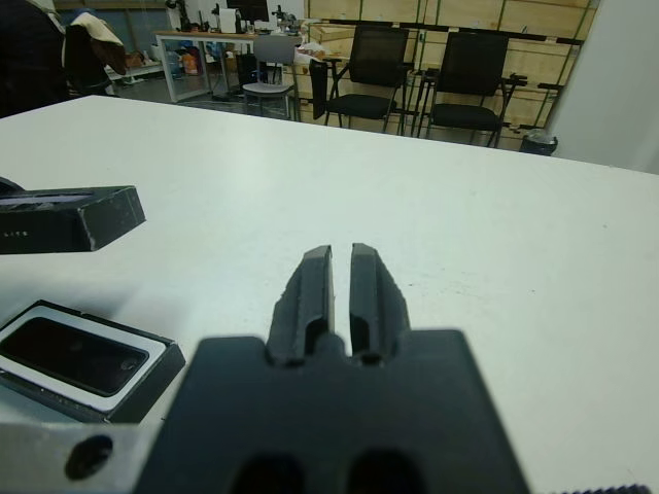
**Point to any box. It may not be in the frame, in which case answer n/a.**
(154,363)

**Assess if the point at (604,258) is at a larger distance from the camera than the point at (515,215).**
no

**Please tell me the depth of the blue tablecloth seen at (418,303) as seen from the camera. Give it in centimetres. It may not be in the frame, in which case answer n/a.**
n/a

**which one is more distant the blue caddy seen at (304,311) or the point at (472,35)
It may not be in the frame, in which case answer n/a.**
n/a

